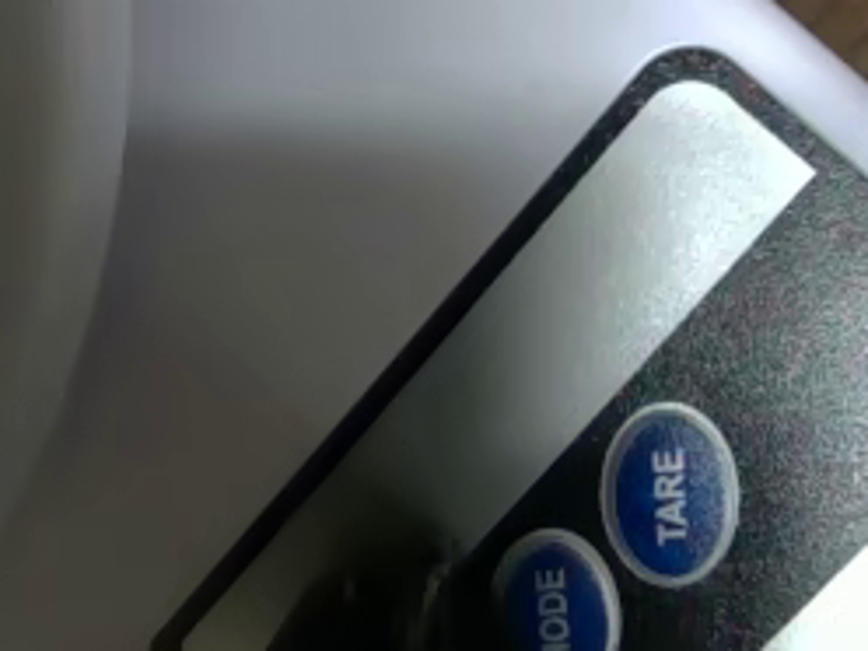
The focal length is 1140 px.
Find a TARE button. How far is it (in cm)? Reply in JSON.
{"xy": [670, 470], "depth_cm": 9.1}
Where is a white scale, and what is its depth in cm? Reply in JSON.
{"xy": [470, 194], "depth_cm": 8.9}
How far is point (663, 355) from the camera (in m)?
0.090
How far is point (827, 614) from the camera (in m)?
0.092
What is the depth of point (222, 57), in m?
0.089
